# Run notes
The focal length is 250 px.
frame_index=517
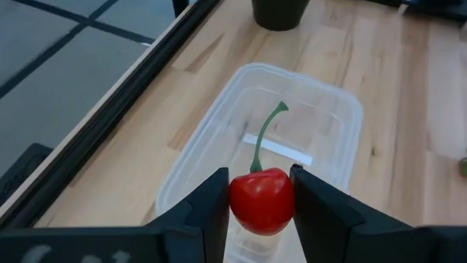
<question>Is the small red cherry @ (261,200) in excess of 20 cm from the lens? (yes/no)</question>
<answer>no</answer>
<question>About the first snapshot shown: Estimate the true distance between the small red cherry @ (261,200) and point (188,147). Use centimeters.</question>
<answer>11.4 cm</answer>
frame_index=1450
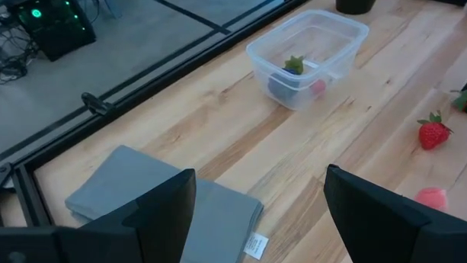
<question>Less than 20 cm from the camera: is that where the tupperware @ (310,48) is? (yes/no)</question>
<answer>no</answer>
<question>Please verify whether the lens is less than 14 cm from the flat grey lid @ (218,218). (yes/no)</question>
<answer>no</answer>
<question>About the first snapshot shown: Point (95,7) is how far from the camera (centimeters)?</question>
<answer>195.5 cm</answer>
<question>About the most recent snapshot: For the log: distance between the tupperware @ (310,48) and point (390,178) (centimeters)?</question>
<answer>28.0 cm</answer>
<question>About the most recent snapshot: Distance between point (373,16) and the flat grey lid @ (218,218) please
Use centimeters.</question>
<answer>55.5 cm</answer>
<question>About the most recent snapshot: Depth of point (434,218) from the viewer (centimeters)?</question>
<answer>6.0 cm</answer>
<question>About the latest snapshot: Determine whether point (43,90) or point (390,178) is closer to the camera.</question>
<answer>point (390,178)</answer>
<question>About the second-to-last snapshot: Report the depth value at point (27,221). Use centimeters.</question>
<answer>23.2 cm</answer>
